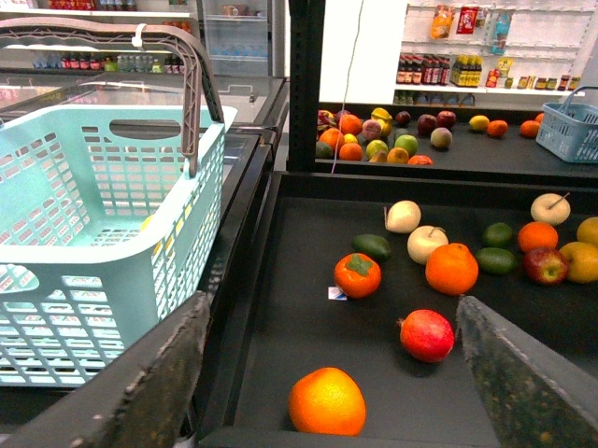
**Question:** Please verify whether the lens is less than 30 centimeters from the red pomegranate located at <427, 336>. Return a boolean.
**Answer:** False

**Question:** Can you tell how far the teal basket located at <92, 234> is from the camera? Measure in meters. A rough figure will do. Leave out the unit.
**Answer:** 0.57

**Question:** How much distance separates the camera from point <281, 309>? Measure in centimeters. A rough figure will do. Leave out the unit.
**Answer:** 67

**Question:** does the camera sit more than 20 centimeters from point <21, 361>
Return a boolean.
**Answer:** True

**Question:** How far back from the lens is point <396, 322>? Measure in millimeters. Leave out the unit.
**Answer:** 646

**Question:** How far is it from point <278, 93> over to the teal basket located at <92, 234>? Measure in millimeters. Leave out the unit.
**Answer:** 1111

